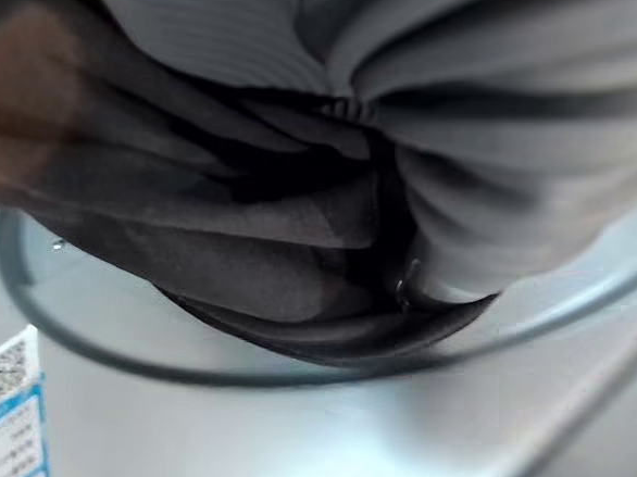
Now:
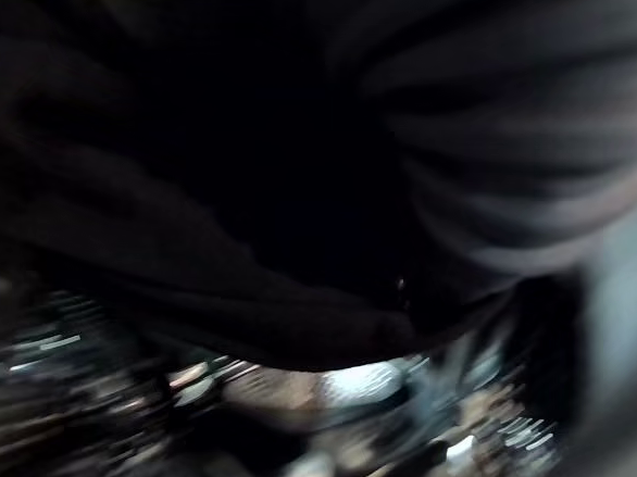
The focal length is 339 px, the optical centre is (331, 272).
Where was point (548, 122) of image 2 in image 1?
on the gripper
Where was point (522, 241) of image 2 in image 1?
on the gripper
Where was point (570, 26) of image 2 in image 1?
on the gripper
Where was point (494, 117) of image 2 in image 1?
on the gripper
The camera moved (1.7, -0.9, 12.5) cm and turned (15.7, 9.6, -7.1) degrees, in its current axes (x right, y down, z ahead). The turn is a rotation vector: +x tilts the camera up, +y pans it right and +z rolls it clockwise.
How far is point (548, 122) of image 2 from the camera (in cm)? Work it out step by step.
In image 1: it moves with the camera, so can't triangulate
Depth ≈ 4.6 cm
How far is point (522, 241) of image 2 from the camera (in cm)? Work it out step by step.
In image 1: it moves with the camera, so can't triangulate
Depth ≈ 6.9 cm
